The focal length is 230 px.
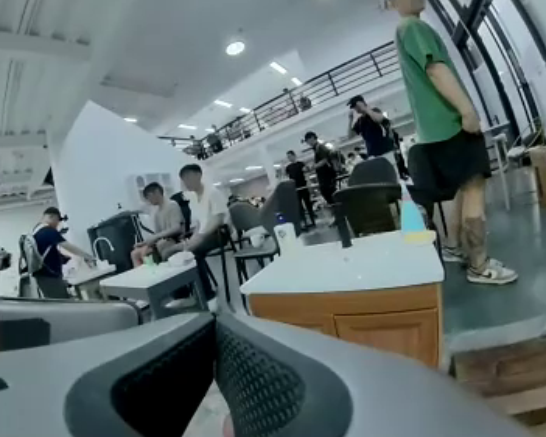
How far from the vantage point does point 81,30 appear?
3.863 feet

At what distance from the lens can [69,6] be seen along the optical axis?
0.907 meters

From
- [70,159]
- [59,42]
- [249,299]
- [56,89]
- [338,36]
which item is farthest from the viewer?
[338,36]

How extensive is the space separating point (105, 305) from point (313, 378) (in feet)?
0.356

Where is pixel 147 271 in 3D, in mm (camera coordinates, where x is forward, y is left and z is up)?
(1474, 870, -390)

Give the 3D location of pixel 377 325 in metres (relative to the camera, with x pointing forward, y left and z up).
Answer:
(0.623, -0.295, -0.295)

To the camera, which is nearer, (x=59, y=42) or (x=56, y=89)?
(x=59, y=42)

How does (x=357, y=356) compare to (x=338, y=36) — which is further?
(x=338, y=36)

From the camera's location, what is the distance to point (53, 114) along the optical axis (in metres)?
1.963

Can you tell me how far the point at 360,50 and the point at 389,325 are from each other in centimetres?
710.6

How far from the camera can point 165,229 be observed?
2477 millimetres

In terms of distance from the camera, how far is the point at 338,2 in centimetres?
497.0

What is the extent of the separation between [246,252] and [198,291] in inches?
16.71

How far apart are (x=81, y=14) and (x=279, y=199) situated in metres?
2.123

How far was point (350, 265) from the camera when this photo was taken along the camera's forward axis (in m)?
0.766

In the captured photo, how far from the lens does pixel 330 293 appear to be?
66.7 centimetres

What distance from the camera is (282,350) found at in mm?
80

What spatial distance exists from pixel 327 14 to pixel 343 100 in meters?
2.514

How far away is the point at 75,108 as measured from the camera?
1882 mm

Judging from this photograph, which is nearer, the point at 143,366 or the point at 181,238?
the point at 143,366

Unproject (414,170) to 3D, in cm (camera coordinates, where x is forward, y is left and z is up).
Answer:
(158.1, -101.2, 32.1)

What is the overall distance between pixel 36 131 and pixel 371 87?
23.400ft

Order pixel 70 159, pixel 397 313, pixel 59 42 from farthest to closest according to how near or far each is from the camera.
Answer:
pixel 70 159, pixel 59 42, pixel 397 313
